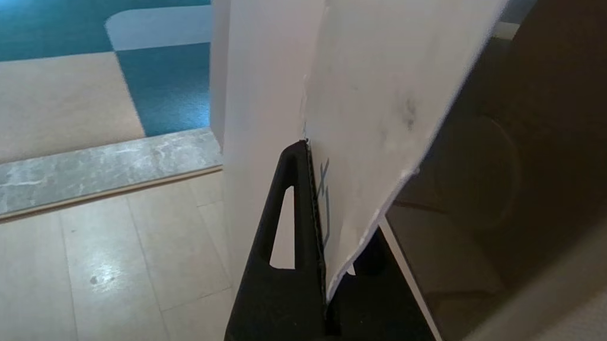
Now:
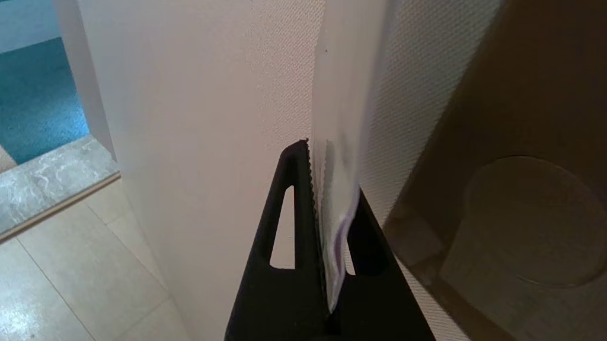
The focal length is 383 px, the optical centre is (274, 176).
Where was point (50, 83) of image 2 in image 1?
[191, 78]
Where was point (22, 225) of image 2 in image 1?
[133, 186]
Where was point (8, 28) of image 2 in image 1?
[174, 27]
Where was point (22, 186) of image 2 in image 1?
[143, 154]
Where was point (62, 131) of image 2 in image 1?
[188, 119]
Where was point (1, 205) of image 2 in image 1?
[124, 165]
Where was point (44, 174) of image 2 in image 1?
[163, 150]
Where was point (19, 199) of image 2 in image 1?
[138, 164]
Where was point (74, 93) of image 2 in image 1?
[206, 90]
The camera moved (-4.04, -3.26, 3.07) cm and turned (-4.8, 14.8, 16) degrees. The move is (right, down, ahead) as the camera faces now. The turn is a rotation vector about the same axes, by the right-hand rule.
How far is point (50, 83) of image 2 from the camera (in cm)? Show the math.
Same point in image 1: (191, 78)
Lens distortion: small
With the camera's turn undone = (191, 78) rotated by (4.8, -14.8, -16) degrees = (43, 76)
Parallax in x = 43 - 50 = -7 px, too small to triangulate
Depth ≈ 153.1 cm
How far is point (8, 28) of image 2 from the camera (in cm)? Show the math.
Same point in image 1: (174, 27)
Lens distortion: small
With the camera's turn undone = (174, 27) rotated by (4.8, -14.8, -16) degrees = (2, 22)
Parallax in x = 2 - 8 = -6 px, too small to triangulate
Depth ≈ 177.3 cm
